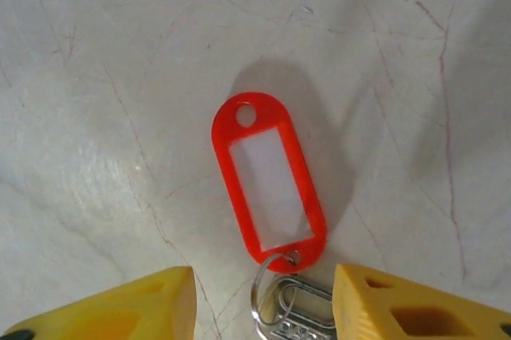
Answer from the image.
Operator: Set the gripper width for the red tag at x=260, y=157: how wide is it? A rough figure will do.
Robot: Edge to edge, the red tag at x=260, y=157 spans 2 centimetres.
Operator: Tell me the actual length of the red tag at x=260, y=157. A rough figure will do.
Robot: The length of the red tag at x=260, y=157 is about 5 centimetres.
